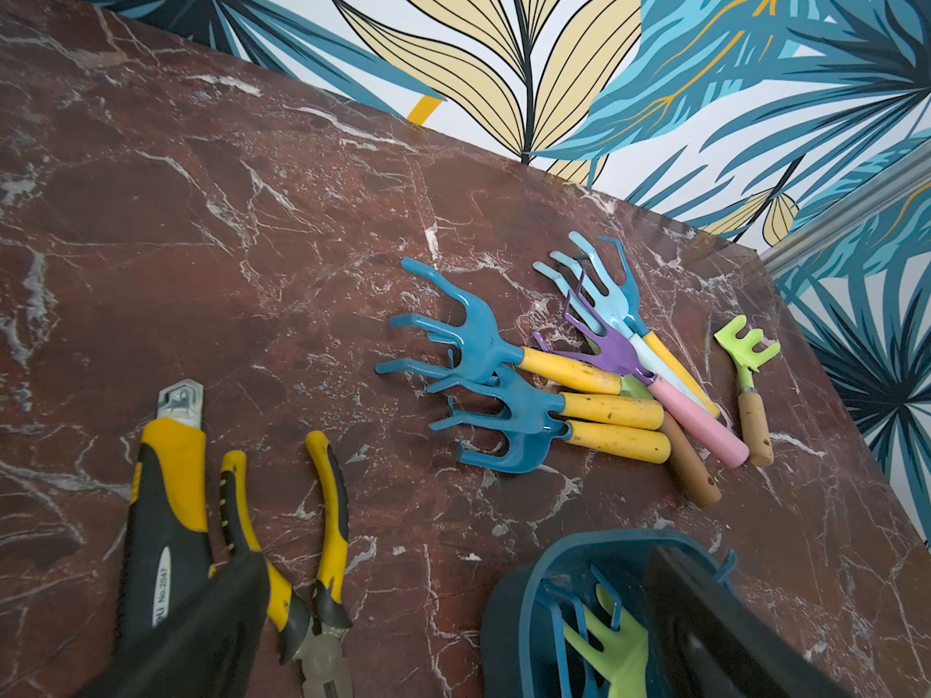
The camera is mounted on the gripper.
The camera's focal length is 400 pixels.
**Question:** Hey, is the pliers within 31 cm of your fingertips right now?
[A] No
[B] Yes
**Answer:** B

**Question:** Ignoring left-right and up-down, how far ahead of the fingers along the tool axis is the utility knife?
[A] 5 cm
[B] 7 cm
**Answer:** B

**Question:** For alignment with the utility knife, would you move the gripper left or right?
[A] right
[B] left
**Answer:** B

